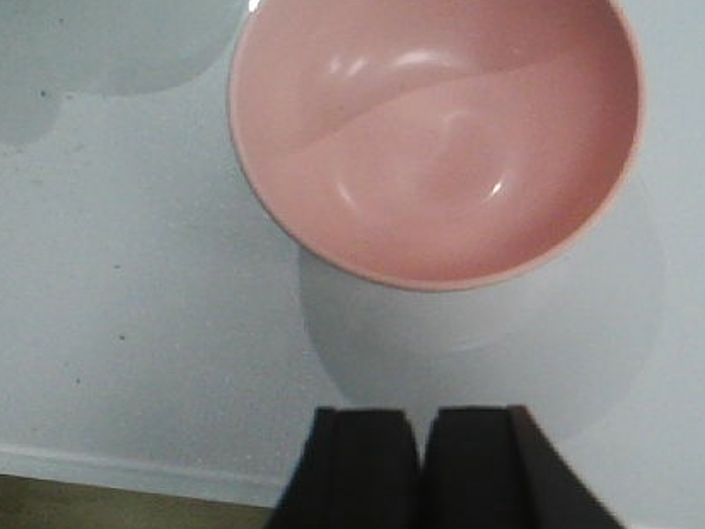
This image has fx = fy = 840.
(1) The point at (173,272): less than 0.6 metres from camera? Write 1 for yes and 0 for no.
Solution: 1
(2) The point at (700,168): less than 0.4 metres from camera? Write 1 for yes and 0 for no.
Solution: 1
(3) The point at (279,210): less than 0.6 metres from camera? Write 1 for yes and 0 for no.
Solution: 1
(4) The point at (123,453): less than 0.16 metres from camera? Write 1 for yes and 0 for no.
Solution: 0
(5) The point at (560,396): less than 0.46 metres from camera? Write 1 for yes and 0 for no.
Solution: 1
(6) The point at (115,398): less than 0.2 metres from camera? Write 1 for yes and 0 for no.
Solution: 0
